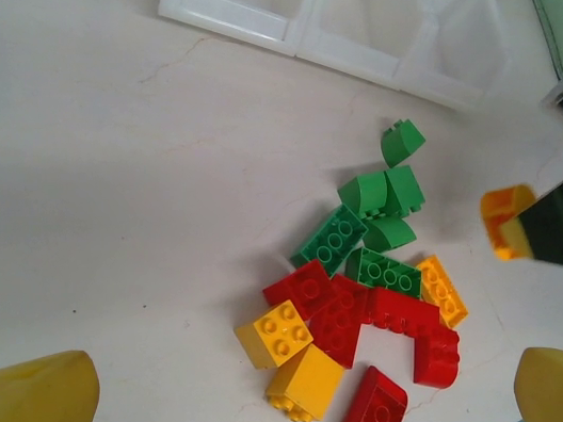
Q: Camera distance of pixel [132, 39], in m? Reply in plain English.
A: The camera is separated from pixel [132, 39] by 0.340 m.
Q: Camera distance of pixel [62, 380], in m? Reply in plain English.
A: The camera is separated from pixel [62, 380] by 0.084 m.
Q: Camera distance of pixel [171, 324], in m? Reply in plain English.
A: The camera is separated from pixel [171, 324] by 0.277 m.
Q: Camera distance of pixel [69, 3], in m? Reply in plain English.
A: The camera is separated from pixel [69, 3] by 0.329 m.
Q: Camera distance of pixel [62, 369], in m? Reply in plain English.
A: The camera is separated from pixel [62, 369] by 0.084 m.
